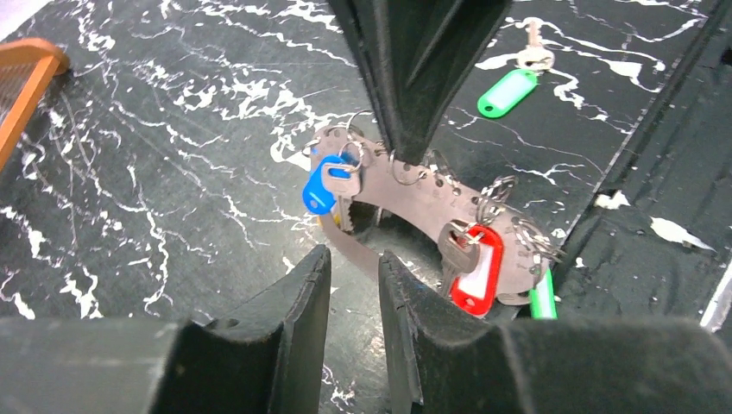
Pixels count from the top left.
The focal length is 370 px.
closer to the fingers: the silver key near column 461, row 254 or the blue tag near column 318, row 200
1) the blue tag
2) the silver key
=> 2) the silver key
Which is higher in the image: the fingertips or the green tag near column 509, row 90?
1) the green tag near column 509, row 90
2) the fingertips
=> 1) the green tag near column 509, row 90
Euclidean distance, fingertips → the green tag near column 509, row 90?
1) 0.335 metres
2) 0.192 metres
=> 2) 0.192 metres
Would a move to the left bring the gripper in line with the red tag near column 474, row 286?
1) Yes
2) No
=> 2) No
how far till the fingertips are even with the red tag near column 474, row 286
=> 0.007 metres.
